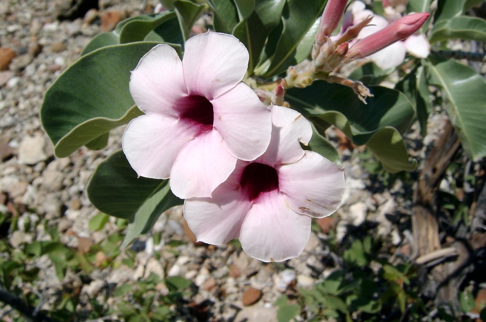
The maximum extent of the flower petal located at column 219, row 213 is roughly 3.6 centimeters.
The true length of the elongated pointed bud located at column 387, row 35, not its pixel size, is 4.0 centimeters.
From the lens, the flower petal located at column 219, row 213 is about 22.5 centimeters away.
